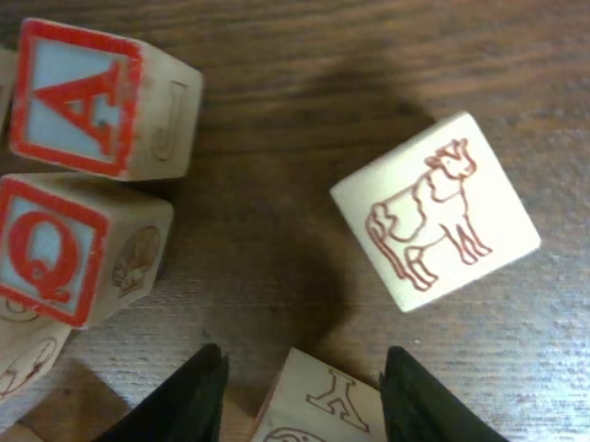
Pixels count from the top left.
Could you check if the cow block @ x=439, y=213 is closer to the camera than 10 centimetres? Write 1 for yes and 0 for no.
1

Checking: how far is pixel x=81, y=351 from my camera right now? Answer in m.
about 0.139 metres

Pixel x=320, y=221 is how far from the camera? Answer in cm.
about 11.7 centimetres

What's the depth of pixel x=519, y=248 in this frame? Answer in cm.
about 7.8 centimetres

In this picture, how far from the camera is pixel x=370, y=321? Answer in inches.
about 4.7 inches

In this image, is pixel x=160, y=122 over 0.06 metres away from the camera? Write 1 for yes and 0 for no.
1

